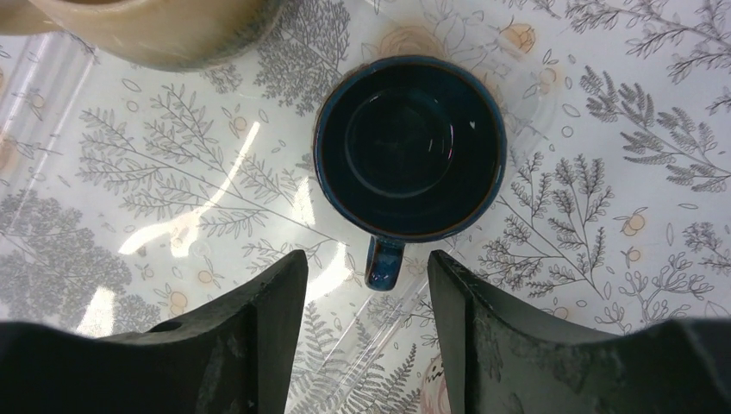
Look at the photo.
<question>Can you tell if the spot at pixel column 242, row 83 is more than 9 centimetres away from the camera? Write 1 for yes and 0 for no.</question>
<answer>1</answer>
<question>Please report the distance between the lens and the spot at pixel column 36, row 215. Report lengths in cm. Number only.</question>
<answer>22.5</answer>
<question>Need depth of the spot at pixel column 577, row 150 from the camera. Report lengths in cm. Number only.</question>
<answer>20.9</answer>
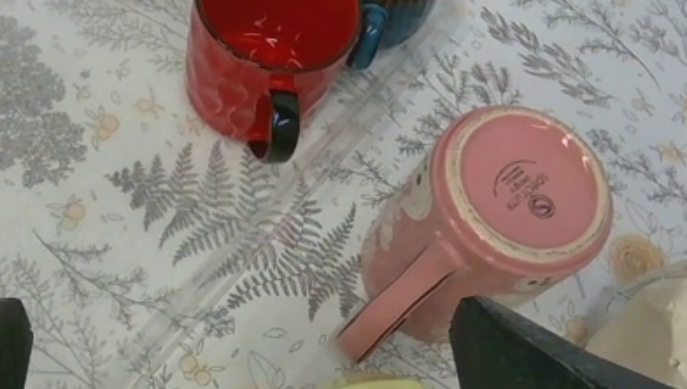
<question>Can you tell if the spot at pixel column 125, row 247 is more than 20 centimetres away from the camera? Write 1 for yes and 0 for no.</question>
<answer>1</answer>
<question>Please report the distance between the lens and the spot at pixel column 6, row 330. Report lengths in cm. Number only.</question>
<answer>12.7</answer>
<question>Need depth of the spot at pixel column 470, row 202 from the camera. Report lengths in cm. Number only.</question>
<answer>33.5</answer>
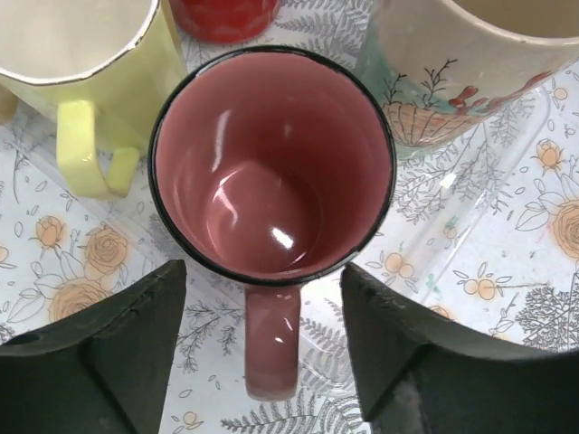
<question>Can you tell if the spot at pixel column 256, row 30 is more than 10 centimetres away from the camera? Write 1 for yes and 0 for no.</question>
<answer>1</answer>
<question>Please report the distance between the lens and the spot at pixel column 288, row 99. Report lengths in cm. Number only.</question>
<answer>15.5</answer>
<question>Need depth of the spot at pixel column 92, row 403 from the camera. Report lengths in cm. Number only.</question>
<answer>6.9</answer>
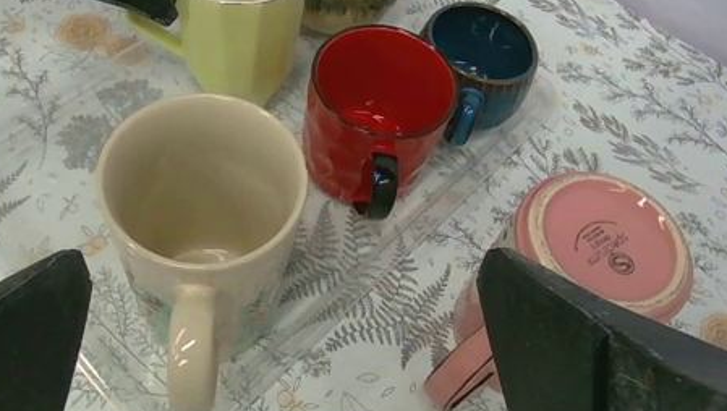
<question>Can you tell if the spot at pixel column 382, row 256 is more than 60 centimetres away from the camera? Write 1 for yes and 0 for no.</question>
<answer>0</answer>
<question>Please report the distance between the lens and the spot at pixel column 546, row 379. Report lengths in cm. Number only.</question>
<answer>11.8</answer>
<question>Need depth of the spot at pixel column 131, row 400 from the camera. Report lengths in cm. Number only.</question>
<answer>37.9</answer>
